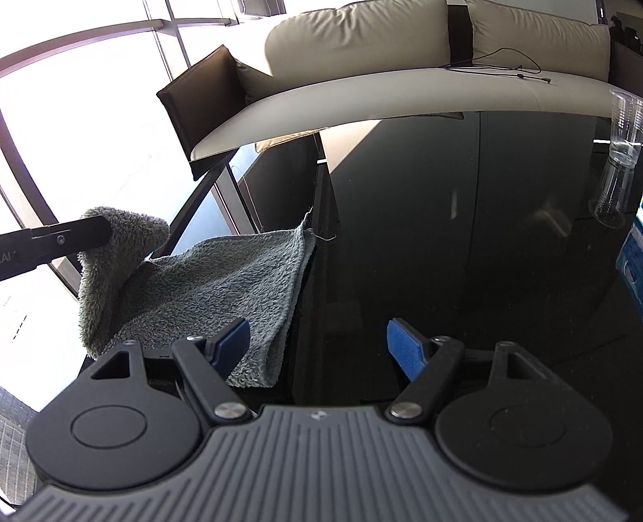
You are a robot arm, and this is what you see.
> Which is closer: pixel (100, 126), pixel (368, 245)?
pixel (368, 245)
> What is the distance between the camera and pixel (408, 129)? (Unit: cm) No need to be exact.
approx. 37 cm
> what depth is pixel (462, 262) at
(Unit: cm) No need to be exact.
approx. 19 cm
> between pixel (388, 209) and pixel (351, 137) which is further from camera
pixel (351, 137)
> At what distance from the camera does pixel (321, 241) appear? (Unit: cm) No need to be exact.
approx. 24 cm
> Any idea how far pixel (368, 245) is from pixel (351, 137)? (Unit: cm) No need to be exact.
approx. 23 cm
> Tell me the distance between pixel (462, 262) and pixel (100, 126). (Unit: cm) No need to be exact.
approx. 170 cm
